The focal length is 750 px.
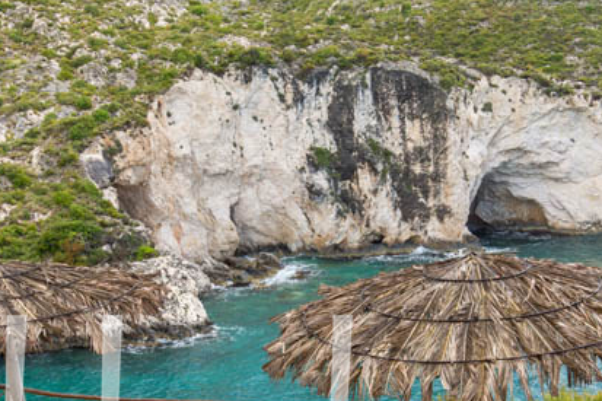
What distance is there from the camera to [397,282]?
5017 mm

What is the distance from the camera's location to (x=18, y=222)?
2758 centimetres

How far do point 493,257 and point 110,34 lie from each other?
37.5 metres

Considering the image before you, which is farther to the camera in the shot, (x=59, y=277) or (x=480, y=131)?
(x=480, y=131)

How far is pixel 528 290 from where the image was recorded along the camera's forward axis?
460cm

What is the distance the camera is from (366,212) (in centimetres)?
3791

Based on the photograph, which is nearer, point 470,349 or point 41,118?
point 470,349

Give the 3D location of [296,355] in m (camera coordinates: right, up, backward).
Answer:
(-0.03, -1.06, -5.05)

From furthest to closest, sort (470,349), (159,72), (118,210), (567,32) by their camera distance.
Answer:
(567,32) → (159,72) → (118,210) → (470,349)

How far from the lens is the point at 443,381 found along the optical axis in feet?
13.8

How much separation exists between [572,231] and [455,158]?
8.12m

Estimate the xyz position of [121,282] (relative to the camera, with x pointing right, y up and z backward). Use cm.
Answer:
(-163, -76, -698)

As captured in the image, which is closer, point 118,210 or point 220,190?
point 118,210

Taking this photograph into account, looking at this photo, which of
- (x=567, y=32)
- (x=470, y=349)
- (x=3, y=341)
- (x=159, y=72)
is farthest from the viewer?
(x=567, y=32)

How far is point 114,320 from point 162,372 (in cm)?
1602

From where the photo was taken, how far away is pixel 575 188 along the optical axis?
39830 mm

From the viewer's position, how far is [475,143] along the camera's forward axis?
126 ft

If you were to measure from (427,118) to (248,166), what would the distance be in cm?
919

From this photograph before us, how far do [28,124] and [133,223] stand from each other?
692cm

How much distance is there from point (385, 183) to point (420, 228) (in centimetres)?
300

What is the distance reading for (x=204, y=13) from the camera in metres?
46.2

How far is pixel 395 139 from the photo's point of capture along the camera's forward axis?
3784cm

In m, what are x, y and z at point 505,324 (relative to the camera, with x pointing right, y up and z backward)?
(1.23, -0.74, -4.38)
